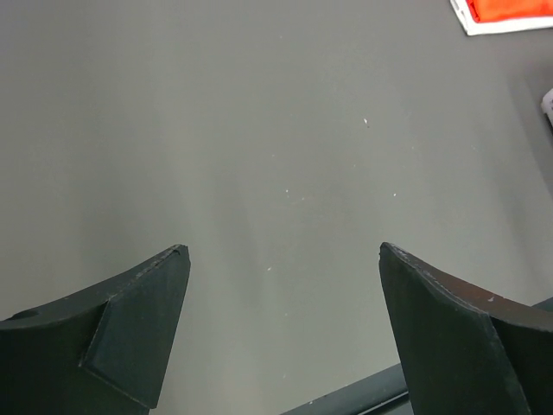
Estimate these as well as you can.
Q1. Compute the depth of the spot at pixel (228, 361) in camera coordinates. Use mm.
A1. 335 mm.

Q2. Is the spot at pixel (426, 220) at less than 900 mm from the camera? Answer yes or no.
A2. Yes.

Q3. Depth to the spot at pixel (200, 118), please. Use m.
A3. 0.387 m.

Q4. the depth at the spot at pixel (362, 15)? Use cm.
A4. 50.1 cm.

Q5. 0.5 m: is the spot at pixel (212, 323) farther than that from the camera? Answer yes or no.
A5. No.

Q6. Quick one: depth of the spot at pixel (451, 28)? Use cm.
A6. 55.3 cm.

